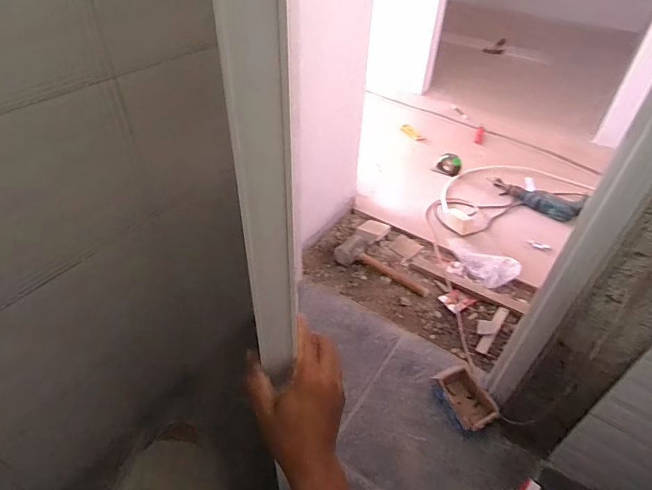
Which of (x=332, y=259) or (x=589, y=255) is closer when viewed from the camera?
(x=589, y=255)

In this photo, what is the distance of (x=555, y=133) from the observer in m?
2.167

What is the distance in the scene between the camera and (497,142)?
1922 mm

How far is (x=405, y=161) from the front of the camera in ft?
5.764

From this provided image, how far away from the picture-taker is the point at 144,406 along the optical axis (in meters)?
0.884

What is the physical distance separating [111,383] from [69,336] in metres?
0.148

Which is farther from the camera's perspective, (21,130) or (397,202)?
(397,202)

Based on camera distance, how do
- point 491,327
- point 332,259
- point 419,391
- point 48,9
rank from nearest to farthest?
point 48,9 < point 419,391 < point 491,327 < point 332,259

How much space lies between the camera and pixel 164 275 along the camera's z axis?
860mm

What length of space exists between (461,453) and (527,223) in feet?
2.907

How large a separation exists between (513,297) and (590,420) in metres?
0.383

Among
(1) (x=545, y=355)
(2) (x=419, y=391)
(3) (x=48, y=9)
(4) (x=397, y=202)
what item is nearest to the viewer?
(3) (x=48, y=9)

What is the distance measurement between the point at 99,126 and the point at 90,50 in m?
0.107

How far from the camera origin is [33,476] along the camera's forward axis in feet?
2.297

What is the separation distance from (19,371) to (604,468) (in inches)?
54.86

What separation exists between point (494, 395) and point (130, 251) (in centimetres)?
85.3

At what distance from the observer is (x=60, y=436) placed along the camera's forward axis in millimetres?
742

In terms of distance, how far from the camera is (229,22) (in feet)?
0.665

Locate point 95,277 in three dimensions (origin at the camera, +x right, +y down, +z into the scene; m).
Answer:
(-0.408, 0.057, 0.736)

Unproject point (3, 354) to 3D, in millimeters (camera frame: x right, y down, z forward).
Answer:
(-491, 166, 631)

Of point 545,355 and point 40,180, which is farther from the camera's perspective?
point 545,355

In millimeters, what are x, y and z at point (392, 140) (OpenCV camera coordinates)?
(298, -467, 1864)

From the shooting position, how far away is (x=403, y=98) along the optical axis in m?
2.082
